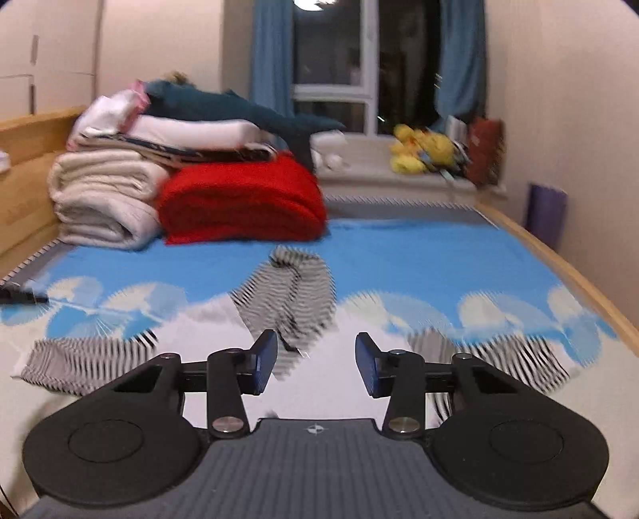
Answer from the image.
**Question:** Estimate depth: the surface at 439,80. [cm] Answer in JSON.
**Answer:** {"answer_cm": 170.4}

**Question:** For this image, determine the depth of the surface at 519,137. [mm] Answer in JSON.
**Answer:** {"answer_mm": 1144}

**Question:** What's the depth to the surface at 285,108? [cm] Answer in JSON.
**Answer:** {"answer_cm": 177.1}

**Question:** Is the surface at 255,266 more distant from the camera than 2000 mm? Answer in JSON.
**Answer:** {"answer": false}

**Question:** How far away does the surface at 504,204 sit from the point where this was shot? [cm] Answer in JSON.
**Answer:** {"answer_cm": 133.8}

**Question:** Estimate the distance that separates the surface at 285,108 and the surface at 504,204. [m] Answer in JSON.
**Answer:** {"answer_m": 1.468}

